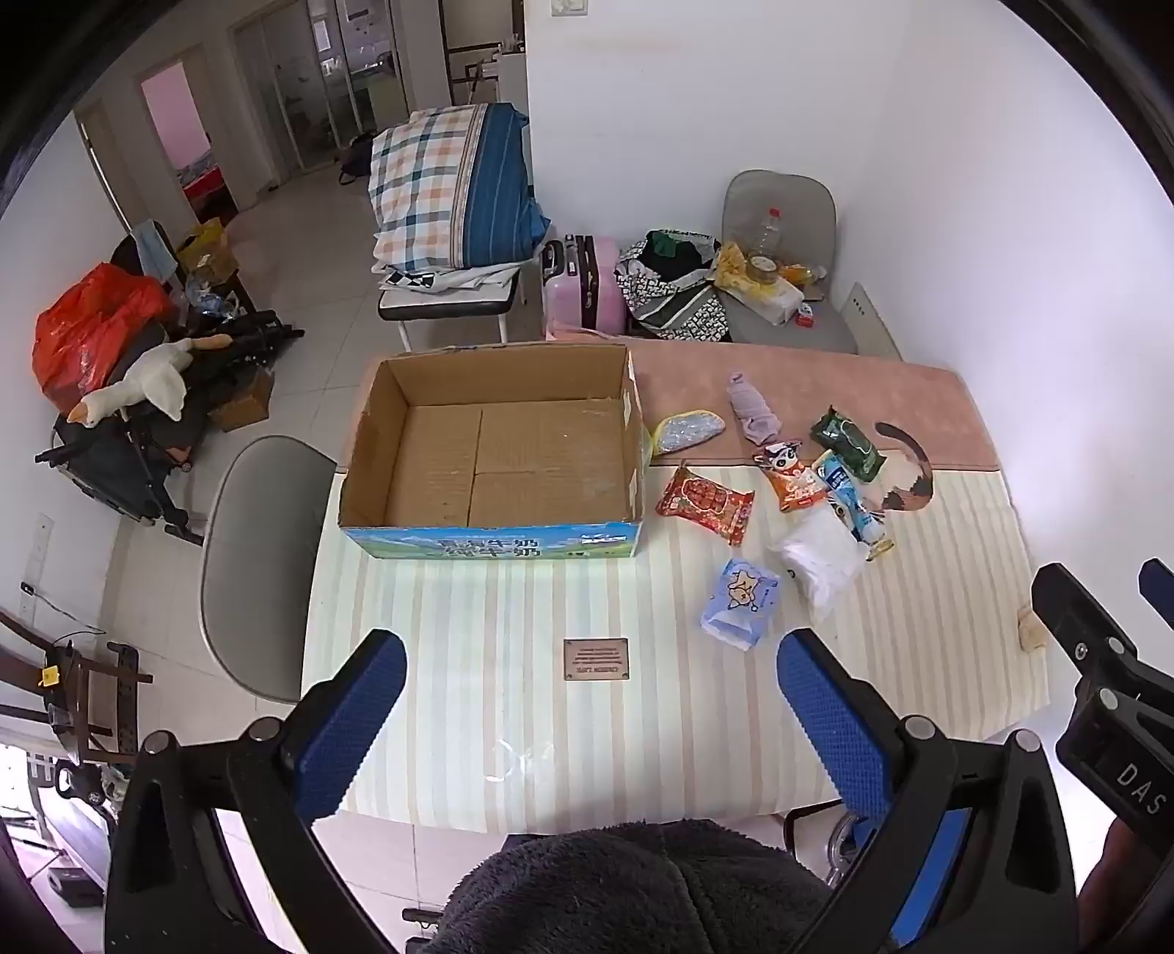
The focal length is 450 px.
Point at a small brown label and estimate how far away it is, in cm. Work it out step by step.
Location: (585, 657)
Opposite edges: (564, 660), (628, 658)
Span in pixels = sqrt((628 - 564)**2 + (660 - 658)**2) = 64 px
Physical span ~ 7.3 cm
Distance = focal length * physical span / span in pixels = 450 * 7.3 / 64 = 51.3 cm
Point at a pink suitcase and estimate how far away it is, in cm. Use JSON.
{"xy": [580, 293], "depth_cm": 114.6}
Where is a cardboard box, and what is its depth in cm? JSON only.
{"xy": [246, 405], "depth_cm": 144.9}
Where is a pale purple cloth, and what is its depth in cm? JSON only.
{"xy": [760, 425], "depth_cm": 59.9}
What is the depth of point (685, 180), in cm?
106.6
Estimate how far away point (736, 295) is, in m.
1.163
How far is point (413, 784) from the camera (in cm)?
41.6
